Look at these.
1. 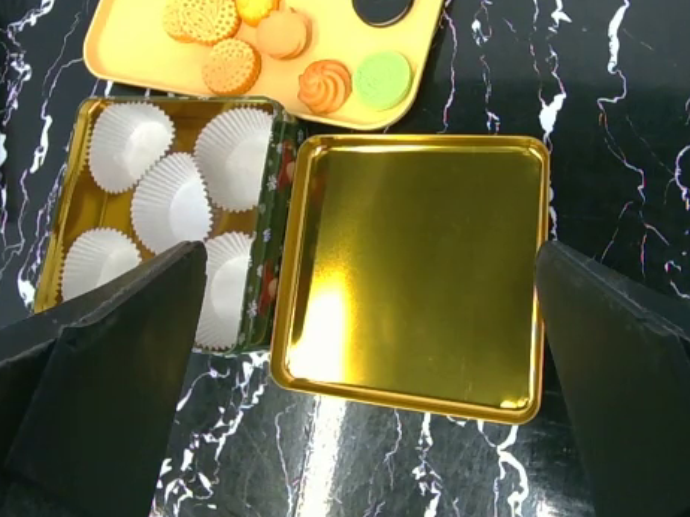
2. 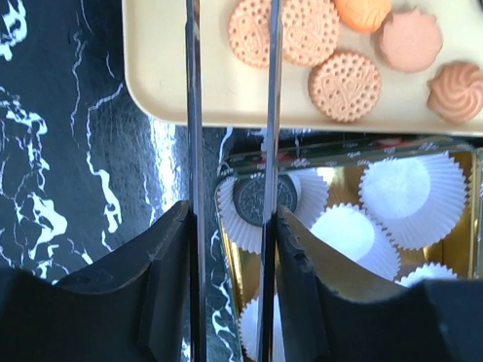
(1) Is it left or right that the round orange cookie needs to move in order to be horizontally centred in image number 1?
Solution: right
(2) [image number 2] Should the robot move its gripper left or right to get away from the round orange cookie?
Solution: left
